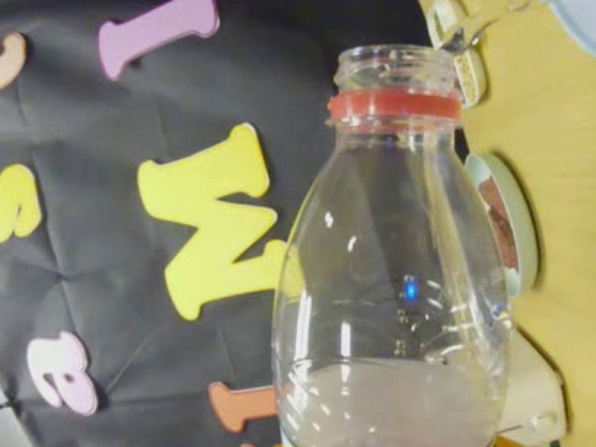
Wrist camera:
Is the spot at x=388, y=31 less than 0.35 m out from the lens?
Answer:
no
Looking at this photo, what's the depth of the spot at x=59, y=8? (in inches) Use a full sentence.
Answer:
The camera is separated from the spot at x=59, y=8 by 40.2 in.
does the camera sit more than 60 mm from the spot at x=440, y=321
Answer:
yes
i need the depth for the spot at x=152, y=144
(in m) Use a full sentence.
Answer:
The camera is separated from the spot at x=152, y=144 by 0.966 m.
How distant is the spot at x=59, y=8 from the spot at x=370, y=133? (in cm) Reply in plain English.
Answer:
Straight-line distance, the spot at x=370, y=133 to the spot at x=59, y=8: 129.7 cm.
